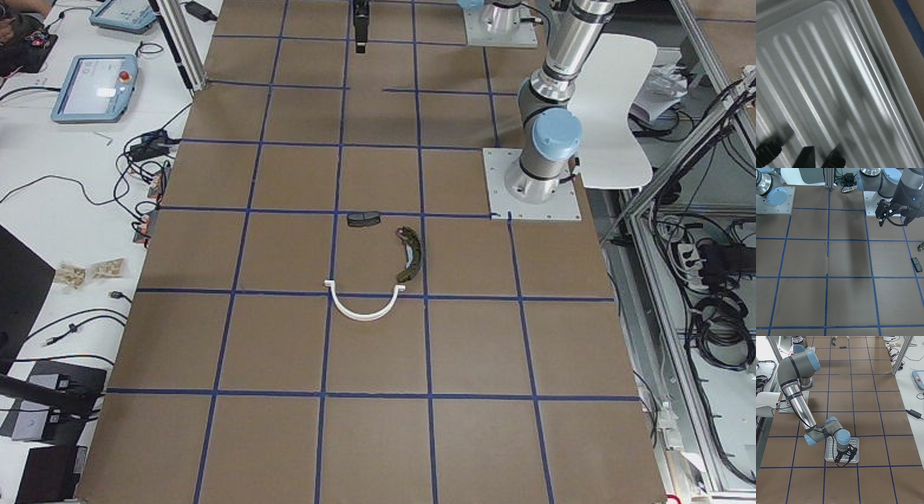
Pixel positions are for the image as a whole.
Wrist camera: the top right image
Prompt: Can you tell me the distance from the gripper's fingers to the ribbed silvery tray seen at <865, 6>?
Response: ~4.3 inches

